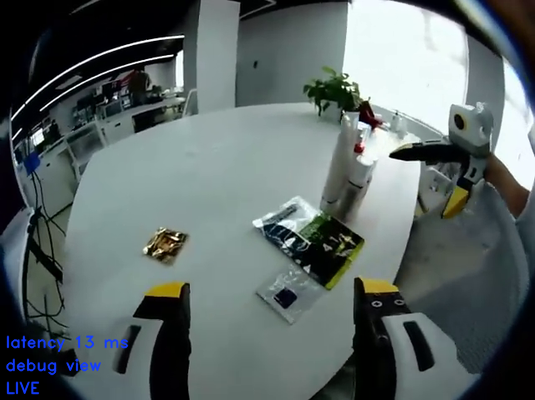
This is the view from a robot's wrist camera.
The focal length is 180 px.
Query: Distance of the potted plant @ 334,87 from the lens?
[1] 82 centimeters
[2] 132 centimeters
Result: 1
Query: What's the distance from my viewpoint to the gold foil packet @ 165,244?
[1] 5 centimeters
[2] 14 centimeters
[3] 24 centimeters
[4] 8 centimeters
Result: 3
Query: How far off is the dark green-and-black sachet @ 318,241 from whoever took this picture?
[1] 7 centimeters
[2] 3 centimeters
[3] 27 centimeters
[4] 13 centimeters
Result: 3
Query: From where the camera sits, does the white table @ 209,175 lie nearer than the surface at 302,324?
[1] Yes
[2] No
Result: 2
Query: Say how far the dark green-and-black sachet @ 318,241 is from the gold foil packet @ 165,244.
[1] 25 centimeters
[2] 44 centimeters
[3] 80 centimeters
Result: 1
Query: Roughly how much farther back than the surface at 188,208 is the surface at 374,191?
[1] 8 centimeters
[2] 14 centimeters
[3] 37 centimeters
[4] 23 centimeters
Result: 1
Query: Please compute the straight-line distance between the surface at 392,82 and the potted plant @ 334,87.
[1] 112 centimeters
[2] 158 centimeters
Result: 2
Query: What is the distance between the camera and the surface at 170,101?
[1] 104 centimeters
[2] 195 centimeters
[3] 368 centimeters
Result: 2
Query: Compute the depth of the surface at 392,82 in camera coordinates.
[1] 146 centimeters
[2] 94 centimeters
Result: 1
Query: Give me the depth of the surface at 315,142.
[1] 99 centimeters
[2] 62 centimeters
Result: 2
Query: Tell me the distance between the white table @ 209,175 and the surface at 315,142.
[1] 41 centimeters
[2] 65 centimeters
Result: 1
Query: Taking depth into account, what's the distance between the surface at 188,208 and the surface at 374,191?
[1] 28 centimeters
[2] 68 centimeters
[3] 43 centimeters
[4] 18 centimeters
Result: 3
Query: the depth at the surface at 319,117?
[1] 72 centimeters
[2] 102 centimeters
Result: 2
